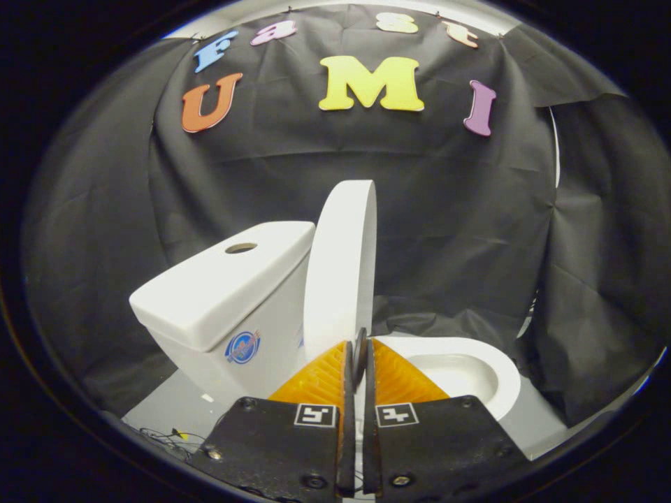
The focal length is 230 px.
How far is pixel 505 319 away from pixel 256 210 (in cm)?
142.9

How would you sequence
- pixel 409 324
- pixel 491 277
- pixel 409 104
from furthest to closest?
pixel 409 324
pixel 491 277
pixel 409 104

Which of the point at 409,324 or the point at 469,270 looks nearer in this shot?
the point at 469,270

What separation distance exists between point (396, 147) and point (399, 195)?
0.23 m

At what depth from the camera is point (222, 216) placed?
94.6 cm

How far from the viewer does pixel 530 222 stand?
72.0 cm

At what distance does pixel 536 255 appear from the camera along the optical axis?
0.75 metres

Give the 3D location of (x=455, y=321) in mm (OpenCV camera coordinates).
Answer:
(639, 435, 1038)

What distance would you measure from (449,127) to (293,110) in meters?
0.64

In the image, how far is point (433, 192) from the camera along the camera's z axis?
2.714 feet

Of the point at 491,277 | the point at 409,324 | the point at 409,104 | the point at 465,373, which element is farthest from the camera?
the point at 409,324

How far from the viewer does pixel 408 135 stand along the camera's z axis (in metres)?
0.74

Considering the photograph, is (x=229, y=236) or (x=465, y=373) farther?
(x=229, y=236)

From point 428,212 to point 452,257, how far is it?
27.4 centimetres

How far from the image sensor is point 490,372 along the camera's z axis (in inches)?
14.31

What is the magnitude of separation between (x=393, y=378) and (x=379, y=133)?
0.91m

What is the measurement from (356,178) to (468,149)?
0.50m

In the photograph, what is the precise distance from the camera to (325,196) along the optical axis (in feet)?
2.92

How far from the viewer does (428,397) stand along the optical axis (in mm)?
70

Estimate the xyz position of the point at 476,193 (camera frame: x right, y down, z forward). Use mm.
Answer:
(591, -289, 793)

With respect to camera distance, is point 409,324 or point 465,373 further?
point 409,324

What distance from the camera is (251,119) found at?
76.0cm

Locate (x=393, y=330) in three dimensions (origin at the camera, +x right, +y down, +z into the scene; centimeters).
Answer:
(30.8, 49.5, 112.3)
